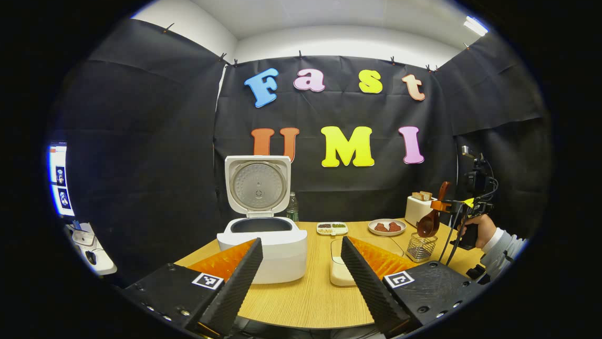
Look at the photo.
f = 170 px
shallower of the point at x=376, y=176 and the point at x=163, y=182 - The point at x=163, y=182.
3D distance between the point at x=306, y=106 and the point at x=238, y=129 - 48 centimeters.
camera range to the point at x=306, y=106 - 101 centimeters.
